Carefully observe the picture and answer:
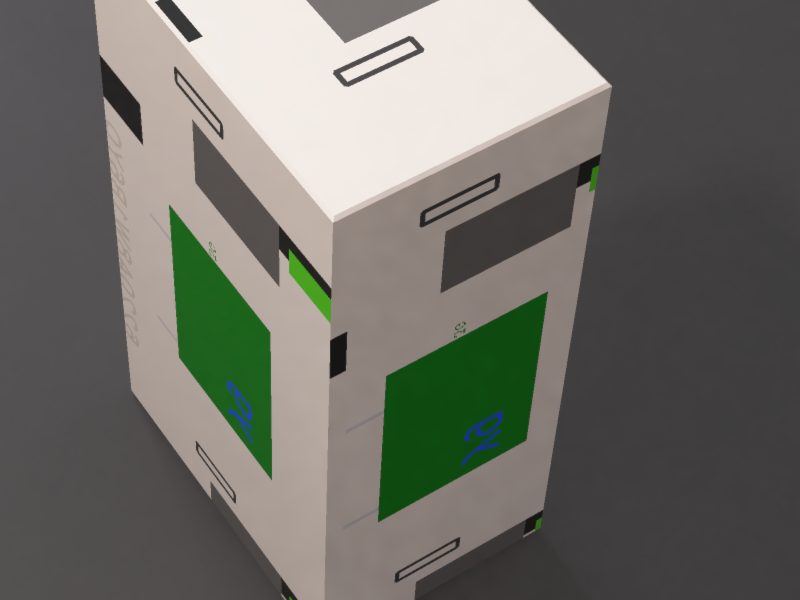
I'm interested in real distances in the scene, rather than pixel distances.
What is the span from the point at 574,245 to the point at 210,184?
3.06 inches

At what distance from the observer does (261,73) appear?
441mm

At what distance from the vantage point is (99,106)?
2.145 feet

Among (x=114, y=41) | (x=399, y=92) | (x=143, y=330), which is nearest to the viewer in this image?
(x=399, y=92)

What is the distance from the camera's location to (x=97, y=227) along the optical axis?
2.054 feet

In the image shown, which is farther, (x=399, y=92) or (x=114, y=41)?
(x=114, y=41)

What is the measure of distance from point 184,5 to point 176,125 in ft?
0.097

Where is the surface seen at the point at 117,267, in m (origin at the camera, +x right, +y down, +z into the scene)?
(-0.077, -0.009, 0.618)

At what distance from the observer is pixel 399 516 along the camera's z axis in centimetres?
52.0

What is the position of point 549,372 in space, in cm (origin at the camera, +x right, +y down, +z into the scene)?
(3.4, 1.6, 51.3)

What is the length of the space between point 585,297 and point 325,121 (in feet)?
0.649

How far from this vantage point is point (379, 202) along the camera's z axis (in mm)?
424

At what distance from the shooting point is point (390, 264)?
44.1cm

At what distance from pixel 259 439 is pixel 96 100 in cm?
17.5

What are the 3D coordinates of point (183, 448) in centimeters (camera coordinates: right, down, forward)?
(-5.5, 3.8, 57.4)

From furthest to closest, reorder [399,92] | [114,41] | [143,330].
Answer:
[143,330] > [114,41] > [399,92]

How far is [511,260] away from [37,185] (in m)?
0.209

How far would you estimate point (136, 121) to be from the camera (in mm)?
491

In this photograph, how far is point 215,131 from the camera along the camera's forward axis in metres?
0.452

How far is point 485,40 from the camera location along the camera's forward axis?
448 mm

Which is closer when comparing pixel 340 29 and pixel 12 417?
pixel 340 29

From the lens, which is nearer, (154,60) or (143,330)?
(154,60)

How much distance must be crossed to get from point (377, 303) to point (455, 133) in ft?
0.128
